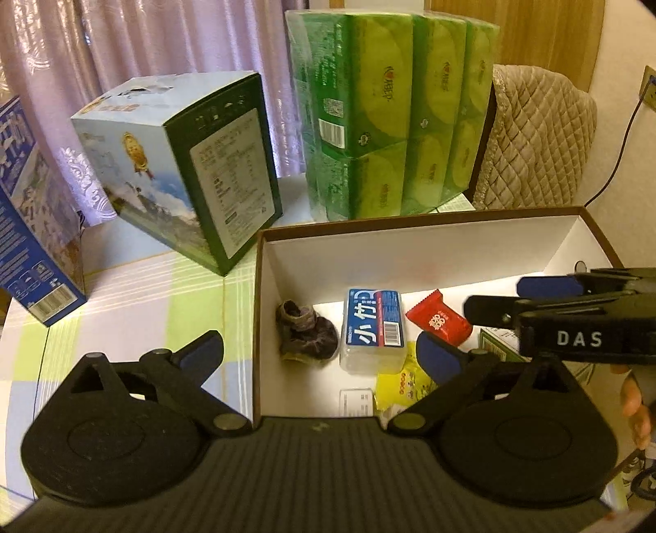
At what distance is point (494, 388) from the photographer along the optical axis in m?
0.078

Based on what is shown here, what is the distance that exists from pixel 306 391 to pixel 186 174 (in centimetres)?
22.5

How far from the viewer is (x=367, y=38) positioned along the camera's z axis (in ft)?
0.638

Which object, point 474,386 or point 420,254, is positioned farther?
point 420,254

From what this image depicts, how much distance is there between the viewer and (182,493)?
0.122ft

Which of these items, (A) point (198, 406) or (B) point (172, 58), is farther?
(B) point (172, 58)

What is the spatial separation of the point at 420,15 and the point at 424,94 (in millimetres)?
85

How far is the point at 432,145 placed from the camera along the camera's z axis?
32.1cm

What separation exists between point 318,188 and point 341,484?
1.069 ft

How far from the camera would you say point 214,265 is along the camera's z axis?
340 millimetres

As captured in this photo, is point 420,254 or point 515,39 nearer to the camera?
point 420,254

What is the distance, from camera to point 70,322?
31.3cm

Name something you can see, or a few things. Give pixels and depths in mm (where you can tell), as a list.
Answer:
- yellow packet [400, 381]: 245 mm
- blue milk carton [29, 230]
- quilted chair cover [537, 135]: 428 mm
- red candy packet [437, 322]: 281 mm
- green tissue multipack [390, 115]: 261 mm
- brown-rimmed cardboard box [410, 224]: 243 mm

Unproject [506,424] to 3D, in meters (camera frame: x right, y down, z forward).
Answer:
(0.041, 0.036, 0.052)

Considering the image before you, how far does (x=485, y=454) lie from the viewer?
0.147 feet

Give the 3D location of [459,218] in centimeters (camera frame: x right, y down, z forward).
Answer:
(11.9, -3.7, 24.3)

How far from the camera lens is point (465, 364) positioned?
0.296 feet

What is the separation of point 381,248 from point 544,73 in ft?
1.631
